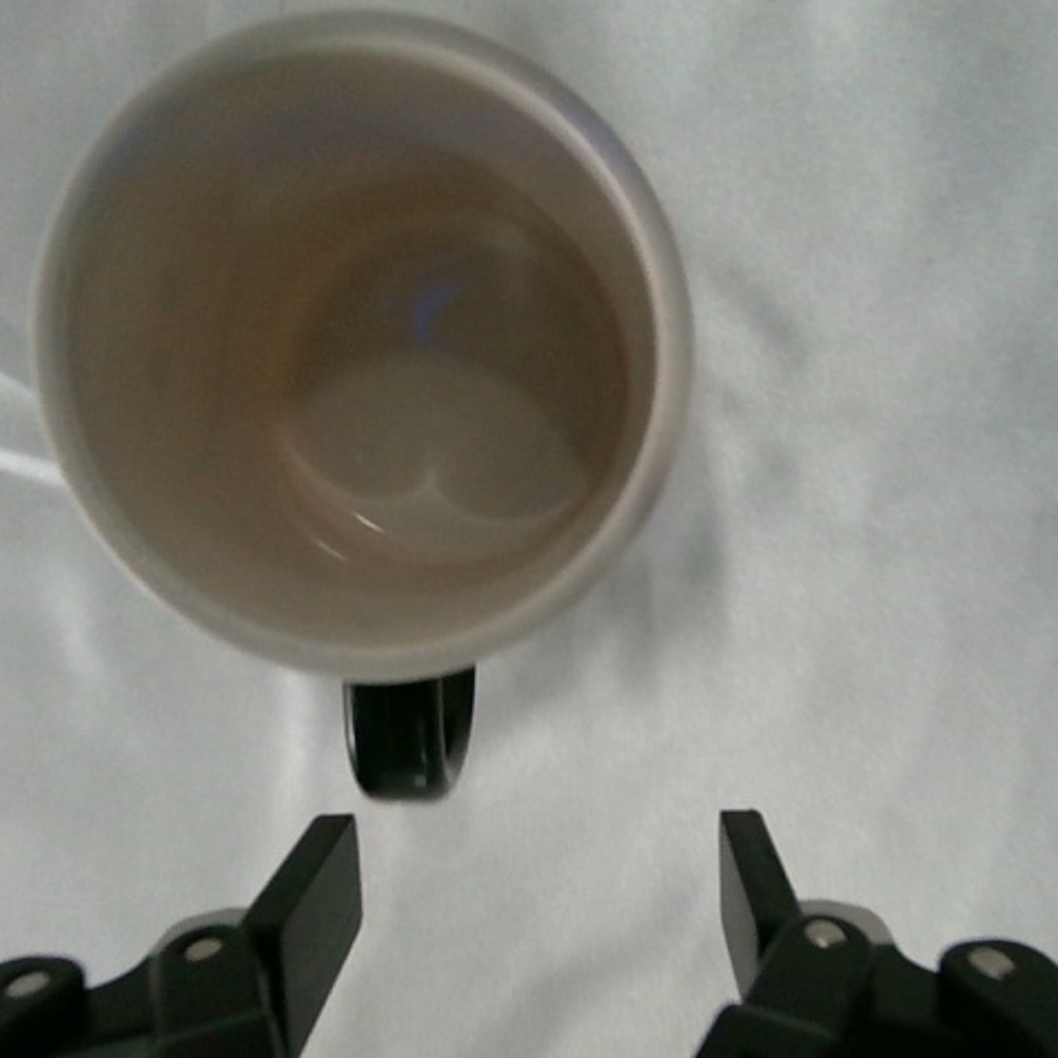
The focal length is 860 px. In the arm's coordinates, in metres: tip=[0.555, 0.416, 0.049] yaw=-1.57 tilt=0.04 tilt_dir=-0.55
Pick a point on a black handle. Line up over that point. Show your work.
Black handle: at (407, 735)
Where the gripper would land: (545, 759)
Error right in the image ≈ -0.024 m
Error up in the image ≈ 0.021 m
Image right, in the arm's axes = (cos(yaw), sin(yaw)) = (cos(-1.57), sin(-1.57)) = (0.001, -1.000)
Image up, in the arm's axes = (-sin(yaw), cos(yaw)) = (1.000, 0.001)
Move = error right × image right + error up × image up = -0.024 × (0.001, -1.000) + 0.021 × (1.000, 0.001) = (0.021, 0.024) m
New position = tip + move = (0.555, 0.416) + (0.021, 0.024) = (0.576, 0.440) m
Length of the move = √(0.021² + 0.024²) = 0.032 m
Lined up to begin with (within 0.02 m)? 0.032 ≥ 0.02, so no
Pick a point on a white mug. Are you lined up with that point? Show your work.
White mug: at (355, 347)
Where the gripper would land: (545, 759)
Error right in the image ≈ -0.042 m
Error up in the image ≈ 0.099 m
Image right, in the arm's axes = (cos(yaw), sin(yaw)) = (cos(-1.57), sin(-1.57)) = (0.001, -1.000)
Image up, in the arm's axes = (-sin(yaw), cos(yaw)) = (1.000, 0.001)
Move = error right × image right + error up × image up = -0.042 × (0.001, -1.000) + 0.099 × (1.000, 0.001) = (0.099, 0.042) m
New position = tip + move = (0.555, 0.416) + (0.099, 0.042) = (0.654, 0.458) m
Length of the move = √(0.099² + 0.042²) = 0.108 m
Lined up (within 0.02 m)? 0.108 ≥ 0.02, so no
